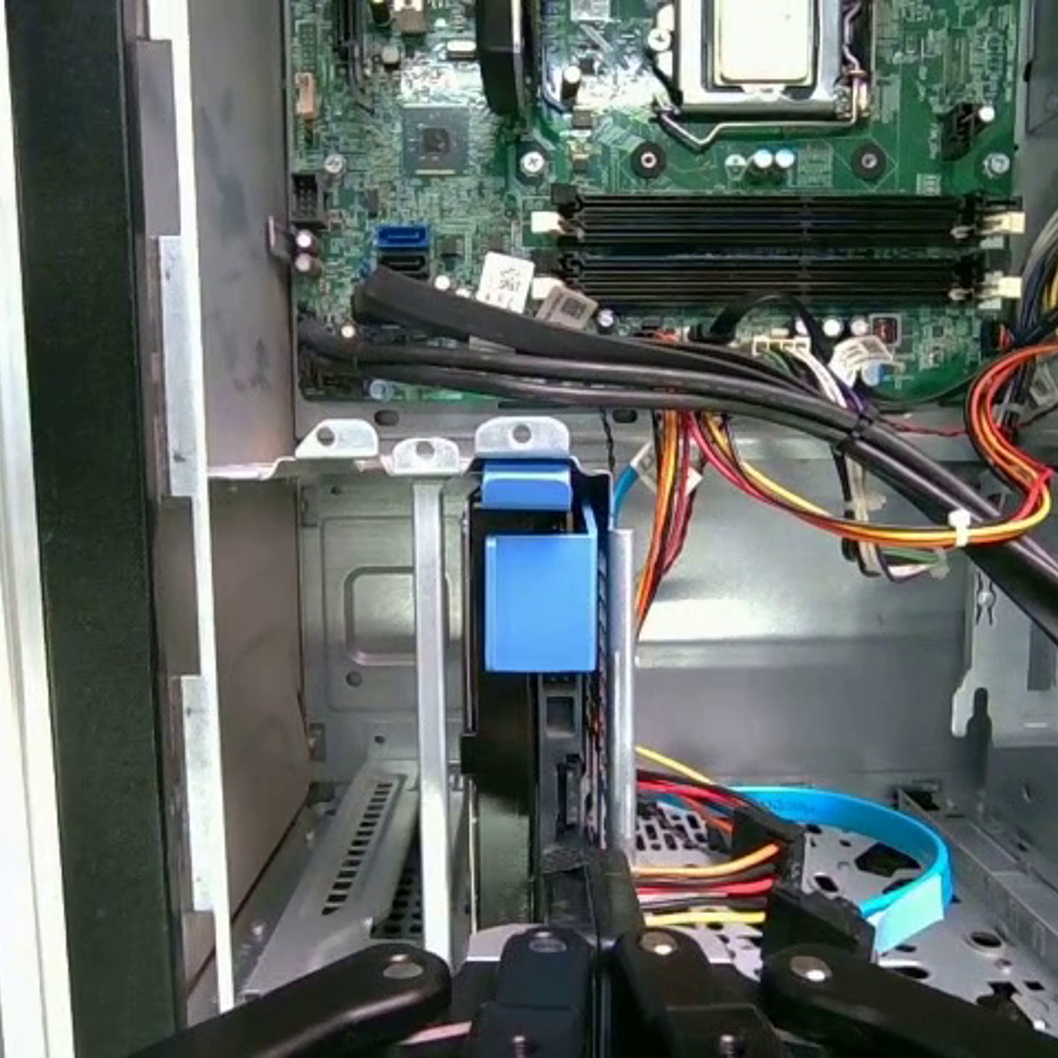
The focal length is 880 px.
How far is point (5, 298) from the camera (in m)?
0.31
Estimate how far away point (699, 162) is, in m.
0.29
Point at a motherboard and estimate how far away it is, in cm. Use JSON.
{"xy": [677, 155], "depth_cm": 29.4}
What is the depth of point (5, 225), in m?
0.31
